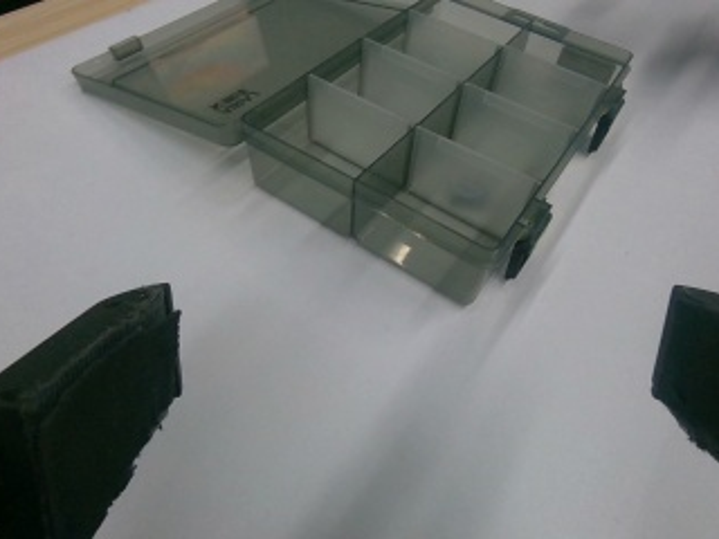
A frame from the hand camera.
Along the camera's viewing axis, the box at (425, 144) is 0.23 m out.
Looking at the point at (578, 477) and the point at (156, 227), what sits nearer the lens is the point at (578, 477).
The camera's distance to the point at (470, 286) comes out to 0.21 m.
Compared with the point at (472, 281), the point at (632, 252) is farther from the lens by 0.04 m.
